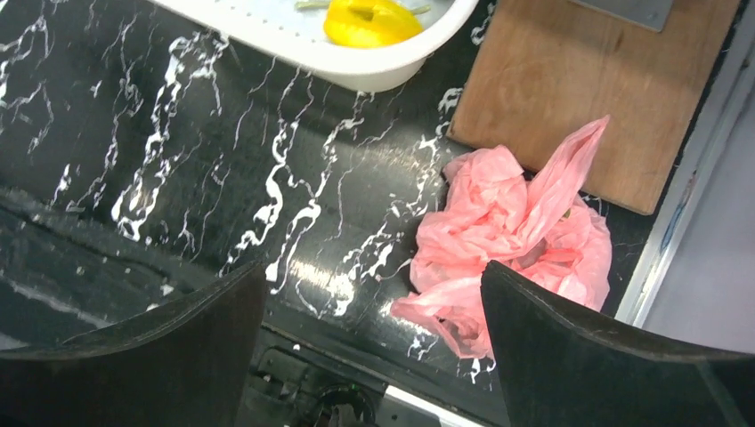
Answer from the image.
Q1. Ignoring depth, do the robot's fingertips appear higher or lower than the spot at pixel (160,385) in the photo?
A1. higher

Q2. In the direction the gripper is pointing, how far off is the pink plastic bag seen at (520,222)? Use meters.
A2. 0.127m

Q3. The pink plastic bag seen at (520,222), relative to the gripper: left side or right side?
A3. right

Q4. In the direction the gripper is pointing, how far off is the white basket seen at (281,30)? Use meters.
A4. 0.174m

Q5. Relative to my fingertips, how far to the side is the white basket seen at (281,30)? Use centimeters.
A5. left 5.9cm

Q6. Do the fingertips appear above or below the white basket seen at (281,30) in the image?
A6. below

